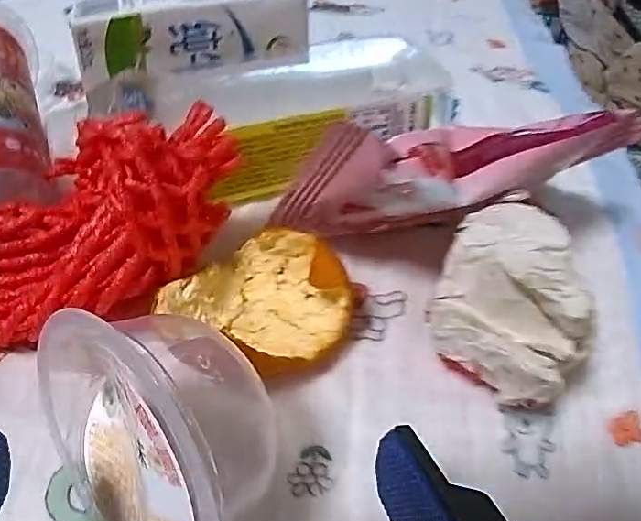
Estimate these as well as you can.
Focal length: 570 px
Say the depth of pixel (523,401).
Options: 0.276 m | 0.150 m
0.150 m
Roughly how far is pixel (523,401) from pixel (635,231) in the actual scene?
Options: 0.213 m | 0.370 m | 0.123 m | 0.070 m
0.123 m
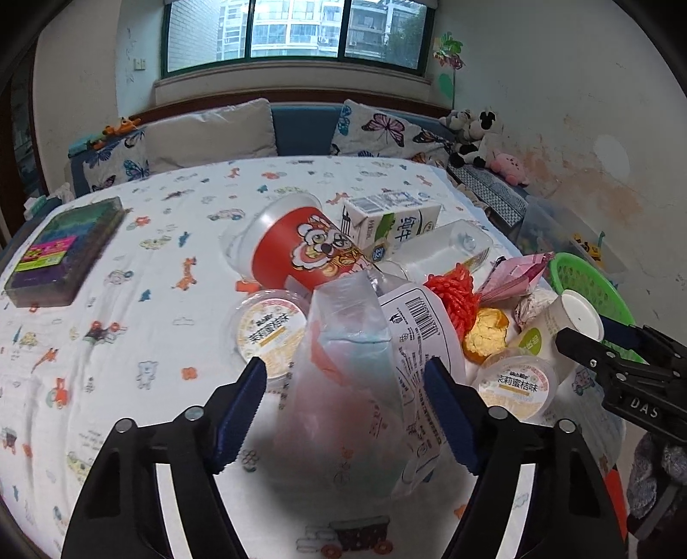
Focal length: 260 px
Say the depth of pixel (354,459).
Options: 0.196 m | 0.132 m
0.132 m
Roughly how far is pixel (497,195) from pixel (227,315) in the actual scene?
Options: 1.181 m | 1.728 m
1.181 m
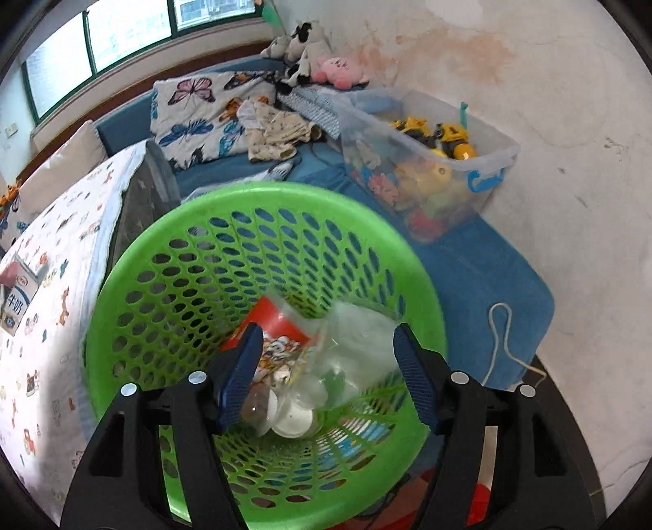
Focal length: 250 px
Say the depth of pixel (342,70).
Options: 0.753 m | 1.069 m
0.753 m
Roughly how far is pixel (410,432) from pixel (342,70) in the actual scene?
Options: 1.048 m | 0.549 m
1.048 m
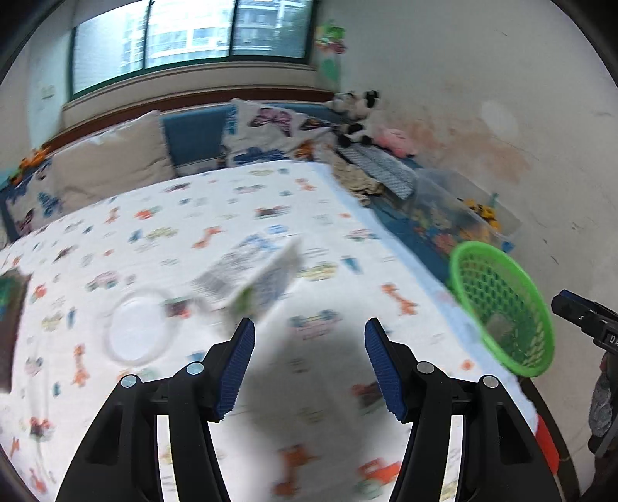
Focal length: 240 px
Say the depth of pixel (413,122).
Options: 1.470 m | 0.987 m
0.987 m
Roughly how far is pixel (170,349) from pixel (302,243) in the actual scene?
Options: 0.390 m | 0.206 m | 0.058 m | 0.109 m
0.206 m
